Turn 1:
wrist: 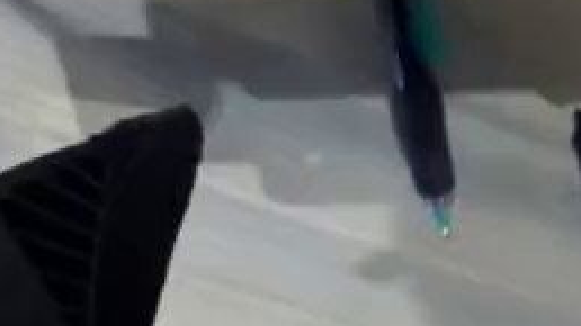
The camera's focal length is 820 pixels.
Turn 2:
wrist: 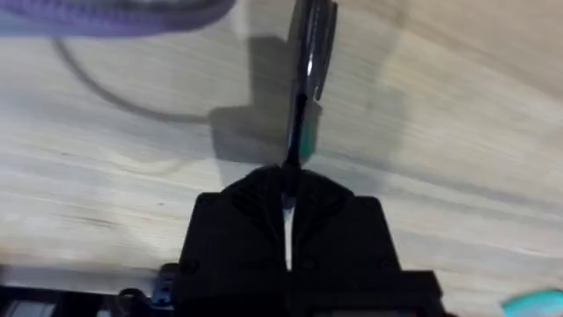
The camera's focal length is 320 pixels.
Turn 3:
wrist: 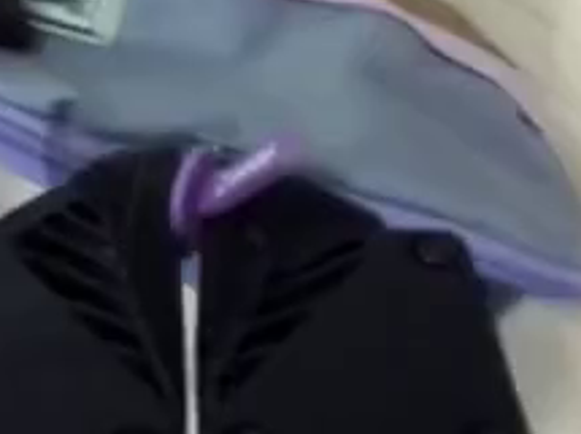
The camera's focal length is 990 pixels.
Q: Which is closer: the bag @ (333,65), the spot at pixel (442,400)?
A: the spot at pixel (442,400)
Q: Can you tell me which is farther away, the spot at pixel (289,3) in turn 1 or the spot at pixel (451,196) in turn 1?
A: the spot at pixel (451,196) in turn 1
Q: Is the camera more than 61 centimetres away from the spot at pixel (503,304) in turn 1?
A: no
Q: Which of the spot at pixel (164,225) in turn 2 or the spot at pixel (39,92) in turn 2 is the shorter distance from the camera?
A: the spot at pixel (39,92) in turn 2
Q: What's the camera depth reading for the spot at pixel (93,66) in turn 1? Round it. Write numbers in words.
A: twenty-one centimetres
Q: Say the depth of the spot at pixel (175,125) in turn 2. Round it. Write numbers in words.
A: nineteen centimetres
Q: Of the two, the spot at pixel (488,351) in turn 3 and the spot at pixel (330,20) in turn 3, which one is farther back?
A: the spot at pixel (330,20) in turn 3
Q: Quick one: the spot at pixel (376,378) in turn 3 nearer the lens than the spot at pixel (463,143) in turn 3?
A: yes
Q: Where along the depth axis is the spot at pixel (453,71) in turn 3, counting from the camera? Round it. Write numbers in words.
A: twenty-seven centimetres
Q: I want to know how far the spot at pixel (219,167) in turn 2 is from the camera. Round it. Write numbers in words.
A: twenty-one centimetres
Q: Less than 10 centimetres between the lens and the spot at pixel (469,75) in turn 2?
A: no
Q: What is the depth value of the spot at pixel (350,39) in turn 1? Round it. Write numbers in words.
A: twenty centimetres
